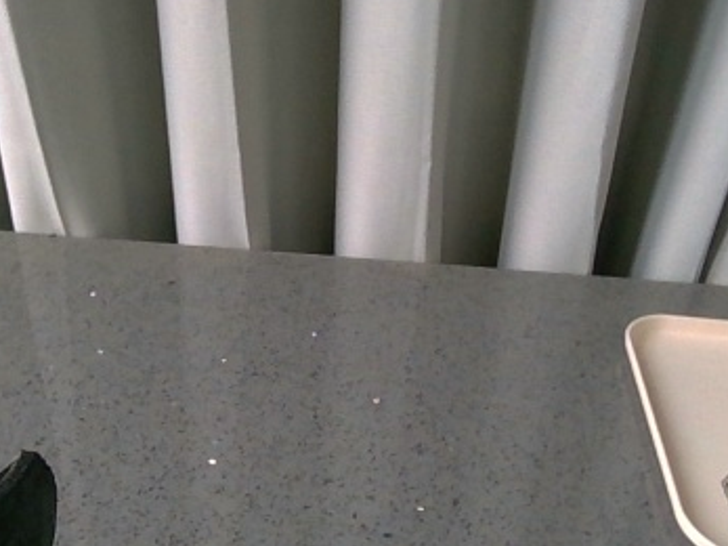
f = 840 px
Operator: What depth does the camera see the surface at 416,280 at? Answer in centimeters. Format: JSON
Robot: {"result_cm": 64.6}
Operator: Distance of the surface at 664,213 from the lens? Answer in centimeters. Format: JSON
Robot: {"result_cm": 64.4}
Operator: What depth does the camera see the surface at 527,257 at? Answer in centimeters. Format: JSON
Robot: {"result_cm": 67.6}
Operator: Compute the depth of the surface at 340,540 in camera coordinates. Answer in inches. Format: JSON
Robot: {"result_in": 16.1}
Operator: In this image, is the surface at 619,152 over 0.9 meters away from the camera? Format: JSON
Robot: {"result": false}
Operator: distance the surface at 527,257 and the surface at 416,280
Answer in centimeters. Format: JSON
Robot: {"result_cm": 9.6}
